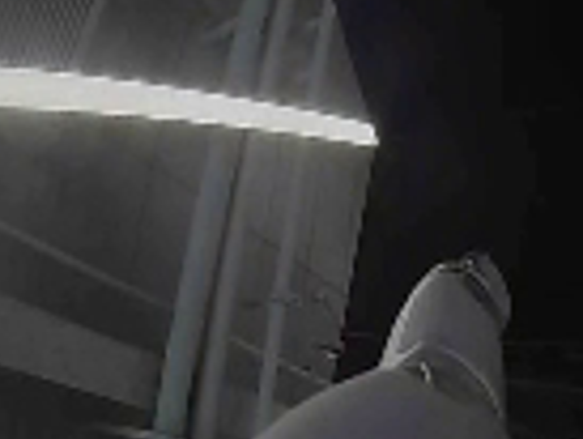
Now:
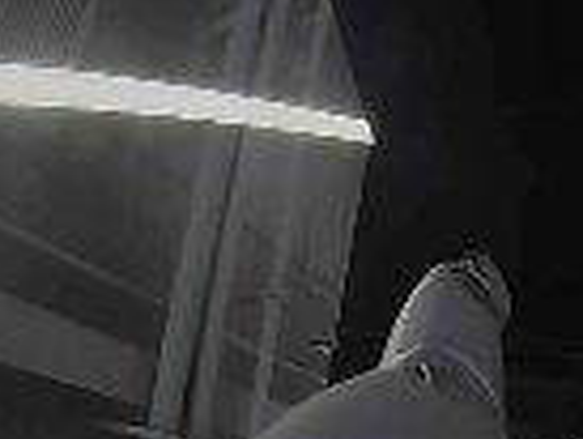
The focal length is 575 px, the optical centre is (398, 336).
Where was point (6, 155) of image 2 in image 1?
[10, 159]
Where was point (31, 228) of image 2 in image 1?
[36, 231]
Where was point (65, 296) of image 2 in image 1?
[70, 300]
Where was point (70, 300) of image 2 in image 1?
[74, 304]
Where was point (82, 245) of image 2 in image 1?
[87, 248]
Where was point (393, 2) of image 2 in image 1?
[397, 4]
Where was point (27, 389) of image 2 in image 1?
[32, 393]
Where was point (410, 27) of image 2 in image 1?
[415, 30]
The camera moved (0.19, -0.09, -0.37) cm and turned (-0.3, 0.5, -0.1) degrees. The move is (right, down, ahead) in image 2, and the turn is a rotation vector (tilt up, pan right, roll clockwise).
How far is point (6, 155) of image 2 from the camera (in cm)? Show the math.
Match in image 1: (10, 159)
Lens distortion: too large to triangulate
Depth ≈ 191.2 cm
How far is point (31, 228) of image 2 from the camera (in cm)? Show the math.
Match in image 1: (36, 231)
Lens distortion: too large to triangulate
Depth ≈ 203.0 cm
